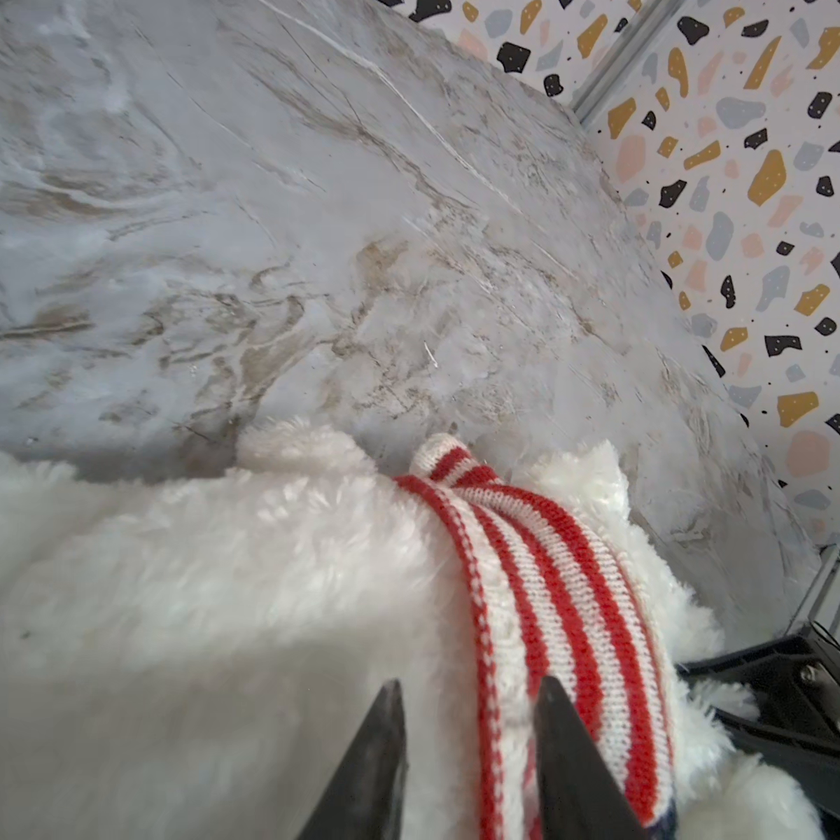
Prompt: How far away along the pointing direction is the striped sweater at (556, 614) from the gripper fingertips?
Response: 1.4 inches

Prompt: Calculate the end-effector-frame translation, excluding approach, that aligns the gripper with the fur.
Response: left by 2.7 inches / up by 0.2 inches

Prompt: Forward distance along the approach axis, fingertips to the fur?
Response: 0.5 inches

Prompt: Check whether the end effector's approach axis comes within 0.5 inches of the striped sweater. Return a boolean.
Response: false

